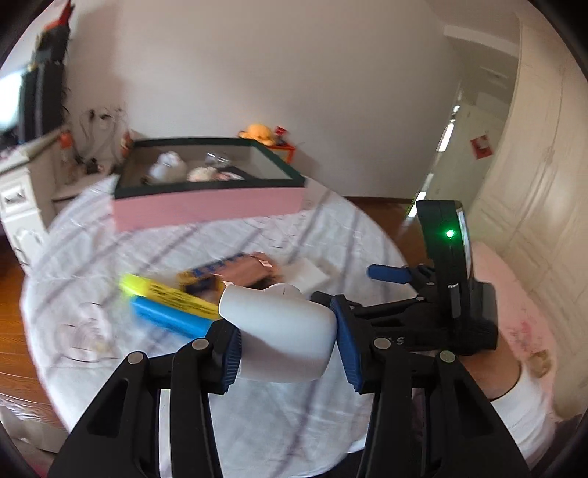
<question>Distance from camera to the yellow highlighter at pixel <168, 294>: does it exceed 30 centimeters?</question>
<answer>no</answer>
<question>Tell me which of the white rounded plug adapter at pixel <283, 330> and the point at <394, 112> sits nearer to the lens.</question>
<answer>the white rounded plug adapter at pixel <283, 330></answer>
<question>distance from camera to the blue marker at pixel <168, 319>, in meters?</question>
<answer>~0.152 meters</answer>
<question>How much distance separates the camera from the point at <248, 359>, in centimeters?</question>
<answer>~8.8 centimeters</answer>
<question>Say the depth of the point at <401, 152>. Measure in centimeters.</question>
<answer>~218.5 centimeters</answer>
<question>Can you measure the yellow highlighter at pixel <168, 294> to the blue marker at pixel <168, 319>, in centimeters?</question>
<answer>~3.0 centimeters</answer>
